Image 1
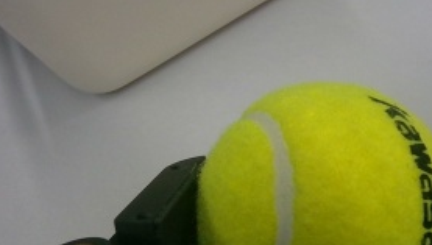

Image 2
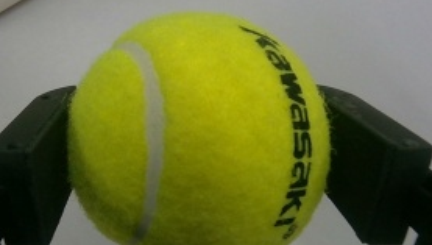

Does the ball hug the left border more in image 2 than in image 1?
yes

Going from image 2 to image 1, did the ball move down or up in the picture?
down

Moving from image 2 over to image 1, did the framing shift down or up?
up

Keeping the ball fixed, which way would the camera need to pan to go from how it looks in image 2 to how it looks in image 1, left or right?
left

